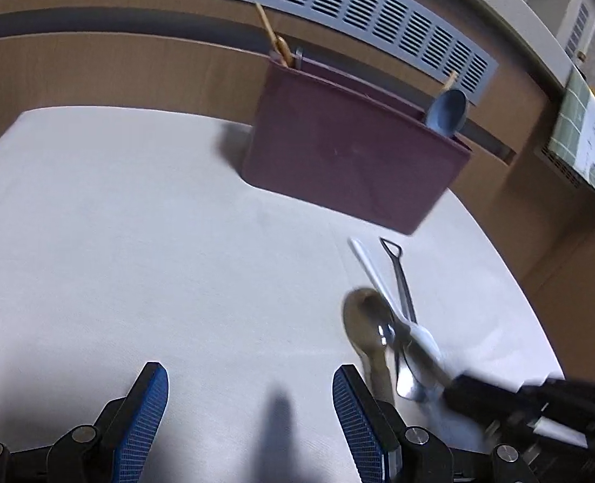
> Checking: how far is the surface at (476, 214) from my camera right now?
Approx. 22.1 inches
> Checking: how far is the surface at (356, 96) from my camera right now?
Approx. 8.8 inches
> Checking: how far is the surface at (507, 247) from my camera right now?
Approx. 26.1 inches
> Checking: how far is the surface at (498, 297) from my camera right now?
Approx. 12.3 inches
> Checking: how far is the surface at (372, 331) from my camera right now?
Approx. 7.9 inches
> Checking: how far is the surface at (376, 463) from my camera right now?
Approx. 2.7 inches
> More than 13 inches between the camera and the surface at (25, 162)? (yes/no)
No
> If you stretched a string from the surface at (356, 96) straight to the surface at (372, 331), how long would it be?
Approx. 6.4 inches
